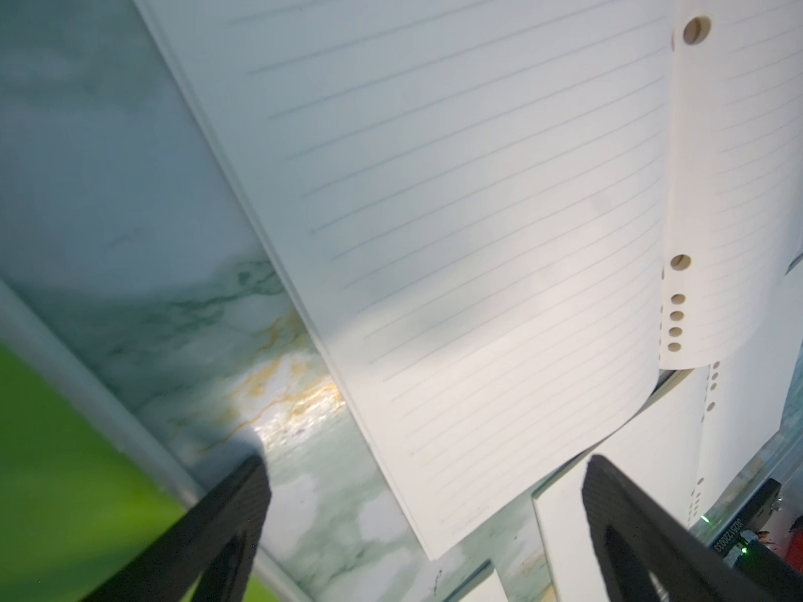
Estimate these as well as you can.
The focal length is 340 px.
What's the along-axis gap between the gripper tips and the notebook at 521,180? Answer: 1.8 in
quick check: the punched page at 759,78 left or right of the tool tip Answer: right
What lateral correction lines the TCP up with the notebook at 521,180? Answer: right by 1.3 in
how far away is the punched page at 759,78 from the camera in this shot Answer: 5.6 in
